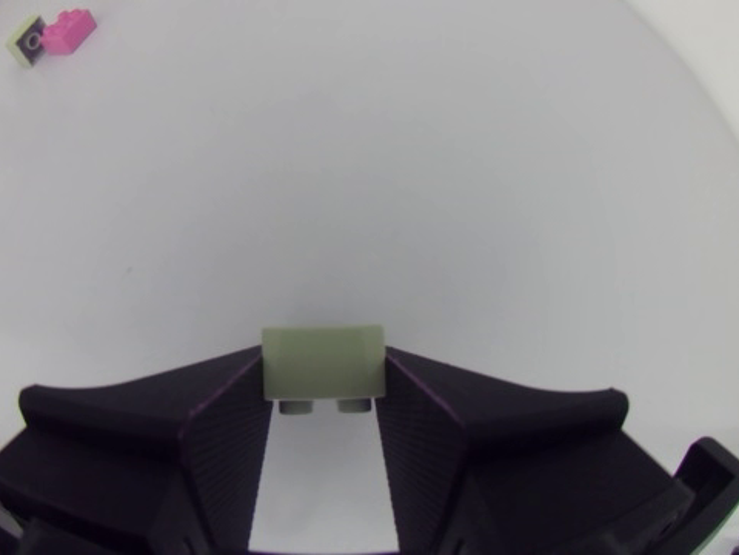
<question>does the camera sit more than 70 mm from the spot at pixel (562, 114)
Reply YES or NO.</question>
<answer>YES.</answer>
<question>need distance the pale green brick @ (324, 363) to the spot at pixel (256, 34)
Roughly is fine.</question>
<answer>177 mm</answer>
<question>Depth of the pale green brick @ (324, 363) from the viewer? Roughly is fine.</question>
<answer>Close to 85 mm.</answer>
